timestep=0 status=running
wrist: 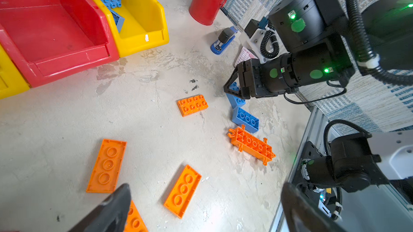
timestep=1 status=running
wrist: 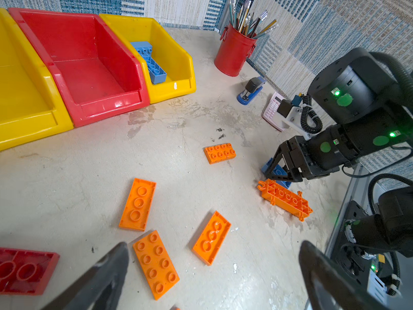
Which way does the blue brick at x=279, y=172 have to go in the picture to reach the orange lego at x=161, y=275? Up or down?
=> Down
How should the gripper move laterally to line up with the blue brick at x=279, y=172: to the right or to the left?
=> Right
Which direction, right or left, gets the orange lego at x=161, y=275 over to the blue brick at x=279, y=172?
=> Right
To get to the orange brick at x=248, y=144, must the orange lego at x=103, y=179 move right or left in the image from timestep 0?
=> Right
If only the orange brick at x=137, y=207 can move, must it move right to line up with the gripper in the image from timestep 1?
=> Yes
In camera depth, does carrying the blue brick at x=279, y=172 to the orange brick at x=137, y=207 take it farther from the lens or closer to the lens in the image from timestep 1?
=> Closer
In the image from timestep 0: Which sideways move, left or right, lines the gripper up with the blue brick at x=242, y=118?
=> Right
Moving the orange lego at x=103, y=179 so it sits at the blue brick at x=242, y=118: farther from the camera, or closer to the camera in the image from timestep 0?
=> Farther
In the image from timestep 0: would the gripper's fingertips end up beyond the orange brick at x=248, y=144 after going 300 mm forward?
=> Yes
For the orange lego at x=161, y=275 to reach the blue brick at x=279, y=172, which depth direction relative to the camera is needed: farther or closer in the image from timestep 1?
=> Farther
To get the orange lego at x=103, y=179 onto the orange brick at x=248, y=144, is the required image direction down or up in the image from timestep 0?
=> Up
